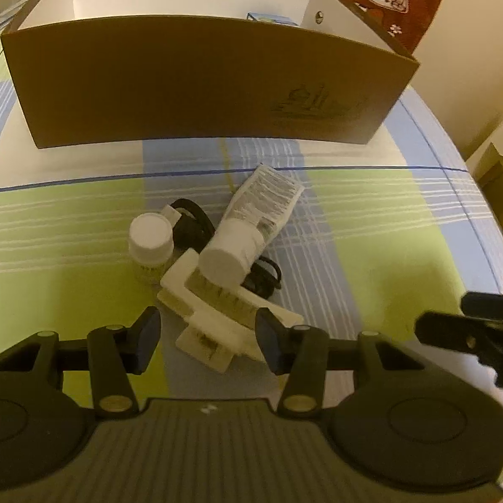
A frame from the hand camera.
In a frame centered on the small white bottle at (149, 237) with image x pointing right, is the x coordinate of the white tube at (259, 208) negative or positive? positive
Which side of the white tube, left or right from the camera's view, can a gripper come in from sideways with no risk of bumping the small white bottle at (149, 237)? right
